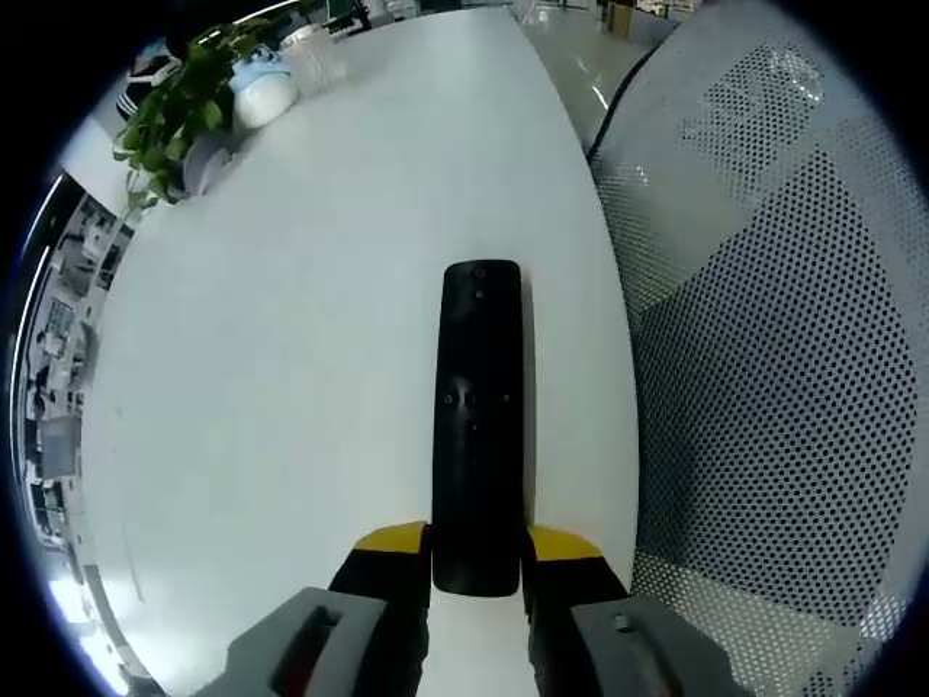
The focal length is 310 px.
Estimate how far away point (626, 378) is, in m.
0.14
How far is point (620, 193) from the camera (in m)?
0.16
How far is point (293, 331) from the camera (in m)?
0.17
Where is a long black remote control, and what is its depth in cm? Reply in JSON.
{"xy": [479, 522], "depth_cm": 10.7}
